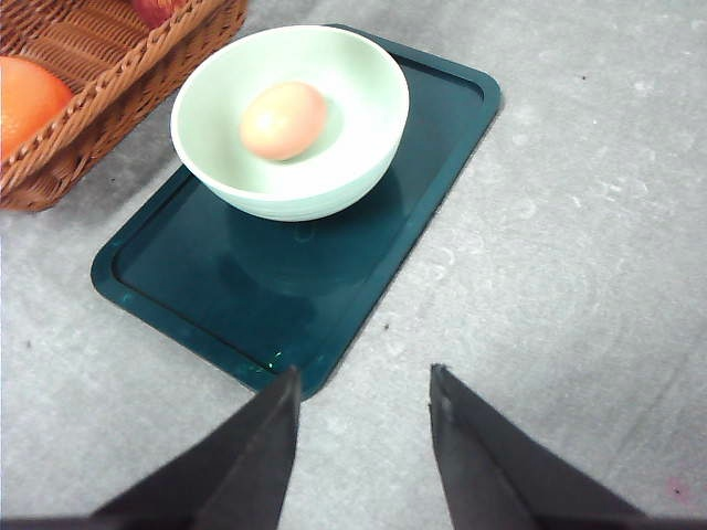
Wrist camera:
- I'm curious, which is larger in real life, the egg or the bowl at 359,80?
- The bowl
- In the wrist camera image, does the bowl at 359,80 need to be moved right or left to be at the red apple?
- Left
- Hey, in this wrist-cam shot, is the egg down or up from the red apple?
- Down
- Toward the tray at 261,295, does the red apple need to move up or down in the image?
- Down
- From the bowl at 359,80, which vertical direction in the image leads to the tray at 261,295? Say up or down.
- Down
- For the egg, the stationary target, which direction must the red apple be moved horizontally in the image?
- Right
